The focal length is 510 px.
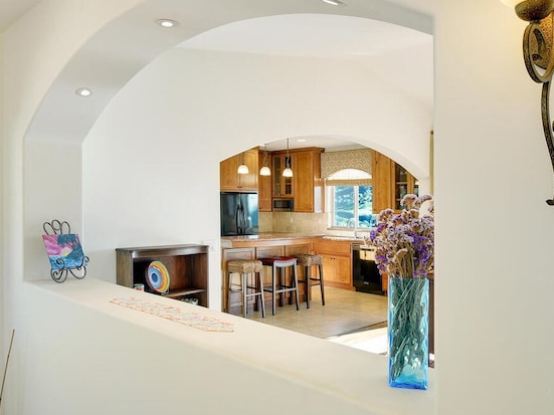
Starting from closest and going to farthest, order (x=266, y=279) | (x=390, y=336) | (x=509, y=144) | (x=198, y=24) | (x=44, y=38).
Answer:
(x=509, y=144)
(x=390, y=336)
(x=198, y=24)
(x=44, y=38)
(x=266, y=279)

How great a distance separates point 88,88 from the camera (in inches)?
110

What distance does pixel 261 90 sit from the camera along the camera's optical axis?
5.18 m

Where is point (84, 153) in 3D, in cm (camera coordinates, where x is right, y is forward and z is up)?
(-156, 407, 44)

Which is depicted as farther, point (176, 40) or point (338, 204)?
point (338, 204)

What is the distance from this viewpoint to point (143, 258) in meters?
4.29

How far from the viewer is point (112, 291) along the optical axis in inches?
111

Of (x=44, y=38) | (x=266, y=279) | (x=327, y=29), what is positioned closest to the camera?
(x=44, y=38)

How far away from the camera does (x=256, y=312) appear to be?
674 centimetres

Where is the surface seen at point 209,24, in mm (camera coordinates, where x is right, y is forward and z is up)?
(-290, 2151, 785)

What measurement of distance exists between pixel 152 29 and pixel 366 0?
4.08 feet

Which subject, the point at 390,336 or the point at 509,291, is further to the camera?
the point at 390,336

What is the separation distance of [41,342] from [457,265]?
258 centimetres

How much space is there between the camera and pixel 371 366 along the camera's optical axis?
1.59 meters

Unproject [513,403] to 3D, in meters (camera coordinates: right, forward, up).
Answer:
(0.48, 1.05, -0.39)

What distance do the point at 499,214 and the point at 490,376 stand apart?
34 cm

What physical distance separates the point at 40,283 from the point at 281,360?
1.97m

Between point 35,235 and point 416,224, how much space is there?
2.51 meters

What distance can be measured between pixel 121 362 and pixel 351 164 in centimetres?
726

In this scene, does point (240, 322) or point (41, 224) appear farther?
point (41, 224)

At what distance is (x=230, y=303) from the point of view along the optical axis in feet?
20.9

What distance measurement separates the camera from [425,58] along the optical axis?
212 inches

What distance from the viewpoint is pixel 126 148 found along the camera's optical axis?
14.2ft
